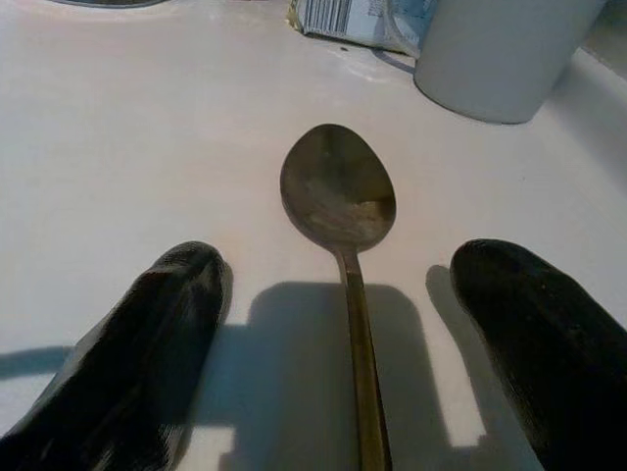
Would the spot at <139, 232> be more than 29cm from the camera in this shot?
No.

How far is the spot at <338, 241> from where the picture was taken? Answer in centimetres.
12.9cm.

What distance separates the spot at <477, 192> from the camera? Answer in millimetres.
174mm.

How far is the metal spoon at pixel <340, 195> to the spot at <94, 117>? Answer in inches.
4.3in.

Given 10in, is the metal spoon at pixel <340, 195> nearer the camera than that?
Yes.

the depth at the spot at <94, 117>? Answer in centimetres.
16.4cm.

